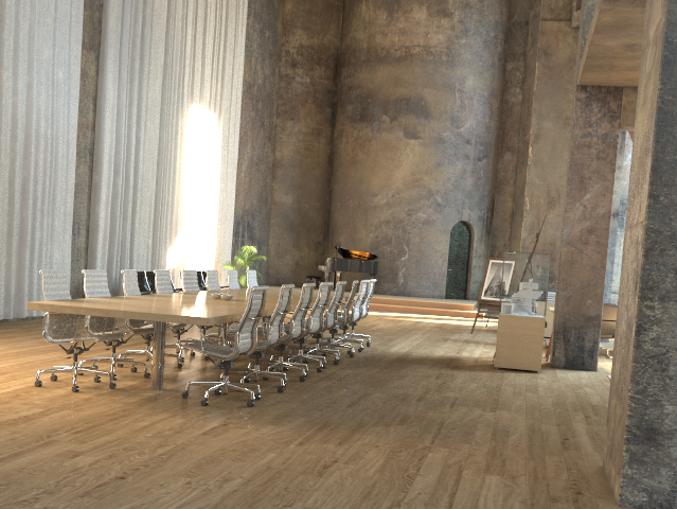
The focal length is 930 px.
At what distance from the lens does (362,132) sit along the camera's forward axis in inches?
1081

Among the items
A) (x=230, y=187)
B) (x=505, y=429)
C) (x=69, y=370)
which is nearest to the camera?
(x=505, y=429)

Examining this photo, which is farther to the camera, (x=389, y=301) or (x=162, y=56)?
(x=389, y=301)

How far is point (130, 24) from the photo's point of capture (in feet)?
56.3

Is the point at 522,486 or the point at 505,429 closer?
the point at 522,486

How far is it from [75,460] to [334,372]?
5.34 m

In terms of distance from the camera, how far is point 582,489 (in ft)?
18.5

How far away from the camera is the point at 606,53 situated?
11.0 metres

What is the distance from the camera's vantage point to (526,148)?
27520 mm

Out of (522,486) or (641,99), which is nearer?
(522,486)

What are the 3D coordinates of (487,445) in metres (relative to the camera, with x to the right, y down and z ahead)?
(1.11, 1.42, 6.83)

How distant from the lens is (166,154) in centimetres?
1922

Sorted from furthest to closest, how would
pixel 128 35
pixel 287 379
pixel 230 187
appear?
1. pixel 230 187
2. pixel 128 35
3. pixel 287 379

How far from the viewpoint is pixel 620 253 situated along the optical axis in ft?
84.2

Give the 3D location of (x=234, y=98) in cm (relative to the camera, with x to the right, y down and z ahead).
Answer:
(-256, -383, 2327)

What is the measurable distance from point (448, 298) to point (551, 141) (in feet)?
27.6

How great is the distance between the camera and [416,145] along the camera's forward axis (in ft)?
87.9

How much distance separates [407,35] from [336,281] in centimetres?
721

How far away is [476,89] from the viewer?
27.2 metres

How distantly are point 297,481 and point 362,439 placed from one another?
1476mm

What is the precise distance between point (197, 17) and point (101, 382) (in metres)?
13.4

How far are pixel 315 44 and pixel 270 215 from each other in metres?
5.29

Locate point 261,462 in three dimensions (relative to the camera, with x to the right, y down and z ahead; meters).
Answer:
(-0.48, 1.30, 5.73)
